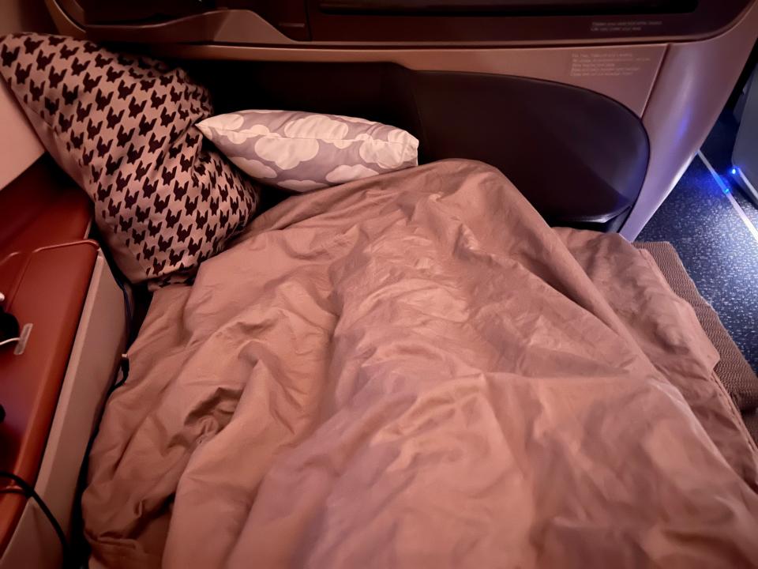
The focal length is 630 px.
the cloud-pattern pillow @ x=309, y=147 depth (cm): 105
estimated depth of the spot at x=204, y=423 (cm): 84
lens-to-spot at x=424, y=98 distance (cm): 110
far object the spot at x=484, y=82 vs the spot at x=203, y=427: spot at x=484, y=82
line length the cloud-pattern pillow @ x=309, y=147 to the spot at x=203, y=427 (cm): 48
